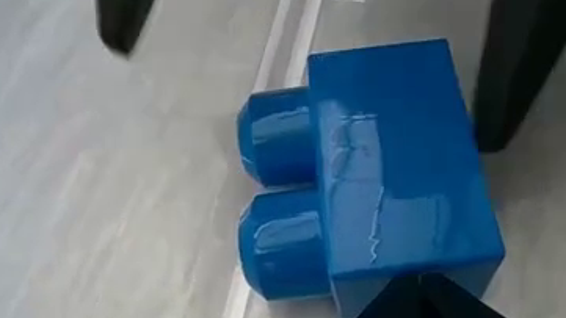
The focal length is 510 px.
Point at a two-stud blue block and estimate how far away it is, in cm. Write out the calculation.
Position in the image: (358, 140)
Edge pixels: (252, 202), (479, 159)
Apparent size = √((479 − 252)² + (202 − 159)²) = 231 px
Physical size ≈ 5.3 cm
Distance = focal length × physical size / apparent size = 510 × 5.3 / 231 = 11.7 cm
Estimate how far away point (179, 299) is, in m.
0.13
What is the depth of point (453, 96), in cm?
11.7
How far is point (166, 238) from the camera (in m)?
0.14
